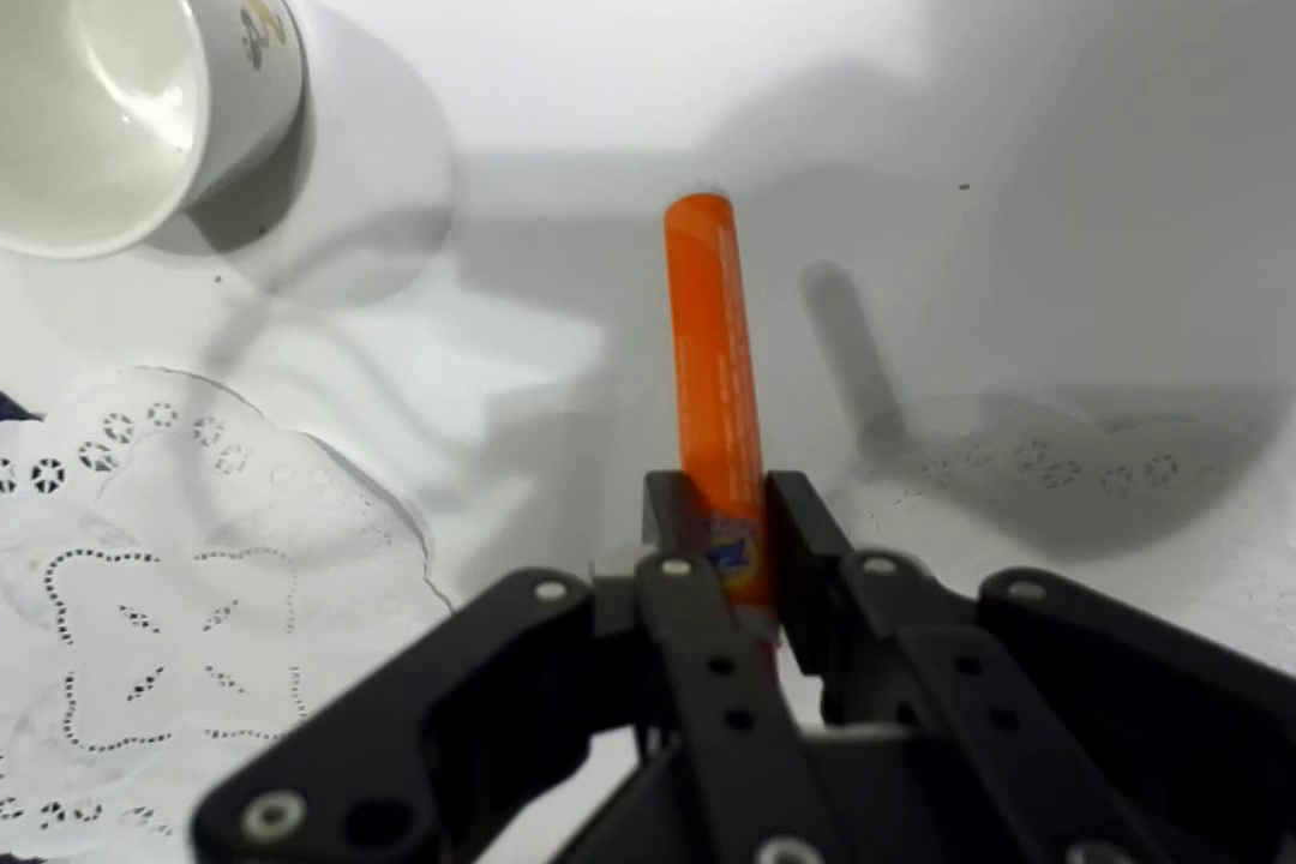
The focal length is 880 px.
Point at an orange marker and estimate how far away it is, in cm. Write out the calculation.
Location: (714, 370)
Endpoints: (680, 423), (756, 417)
Span in pixels = sqrt((756 - 680)^2 + (423 - 417)^2) = 76 px
Actual span ≈ 1.6 cm
Distance from the camera = focal length * actual span / span in pixels = 880 * 1.6 / 76 = 18.5 cm
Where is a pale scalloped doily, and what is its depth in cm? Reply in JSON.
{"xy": [154, 577], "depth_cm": 36.2}
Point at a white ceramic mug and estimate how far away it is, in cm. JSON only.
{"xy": [69, 112], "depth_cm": 27.2}
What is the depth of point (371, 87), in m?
0.293
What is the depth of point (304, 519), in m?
0.357
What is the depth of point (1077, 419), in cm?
31.9
